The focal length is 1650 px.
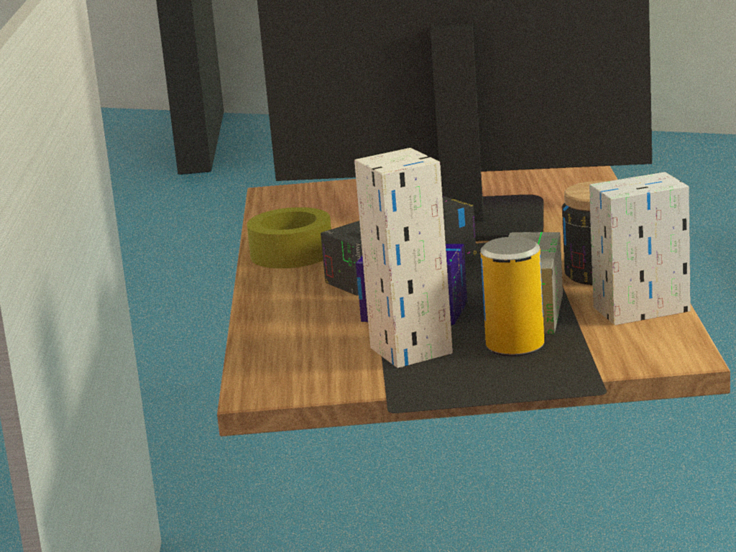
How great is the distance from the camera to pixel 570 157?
224.8 cm

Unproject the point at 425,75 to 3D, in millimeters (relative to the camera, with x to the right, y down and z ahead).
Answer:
(77, -271, 2228)

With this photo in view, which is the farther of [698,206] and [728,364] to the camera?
[698,206]

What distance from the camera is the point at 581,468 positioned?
2888mm

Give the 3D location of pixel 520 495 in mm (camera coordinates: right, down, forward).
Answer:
(261, 375, 2812)

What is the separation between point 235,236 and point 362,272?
7.542ft

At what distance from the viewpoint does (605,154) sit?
2.241 metres

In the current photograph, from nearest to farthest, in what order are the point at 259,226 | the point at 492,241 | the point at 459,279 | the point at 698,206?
the point at 492,241, the point at 459,279, the point at 259,226, the point at 698,206

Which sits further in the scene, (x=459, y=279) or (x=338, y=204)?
(x=338, y=204)

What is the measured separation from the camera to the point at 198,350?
353.4 cm

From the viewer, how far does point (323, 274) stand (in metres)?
2.150

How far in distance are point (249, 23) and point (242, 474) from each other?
2595mm

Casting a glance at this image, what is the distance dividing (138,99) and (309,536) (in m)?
3.088

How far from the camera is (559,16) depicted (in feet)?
7.156

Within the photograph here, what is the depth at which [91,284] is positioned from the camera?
7.490ft

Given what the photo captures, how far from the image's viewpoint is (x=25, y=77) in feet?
6.377

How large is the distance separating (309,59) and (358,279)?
41.2 centimetres
